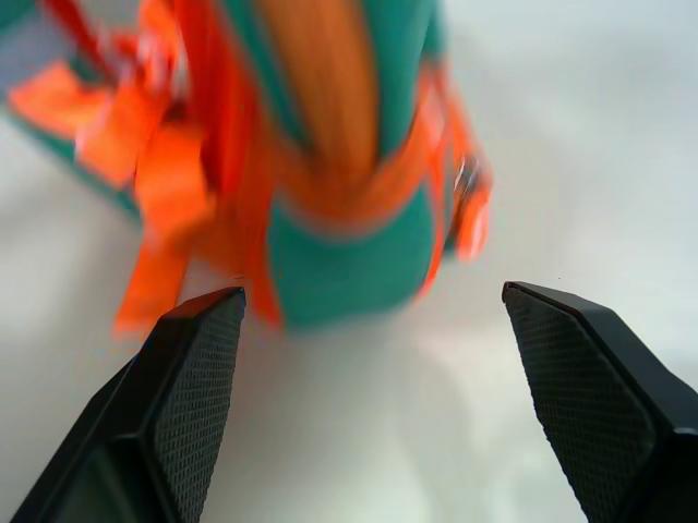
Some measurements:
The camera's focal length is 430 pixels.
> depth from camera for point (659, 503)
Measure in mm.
It's 59 millimetres away.
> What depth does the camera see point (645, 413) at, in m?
Estimated at 0.059 metres.
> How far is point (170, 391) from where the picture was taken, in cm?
Roughly 6.2 centimetres from the viewpoint.
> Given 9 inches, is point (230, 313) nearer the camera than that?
Yes
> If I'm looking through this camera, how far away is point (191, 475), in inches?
Approximately 2.7 inches.
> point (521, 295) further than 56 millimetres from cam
Yes
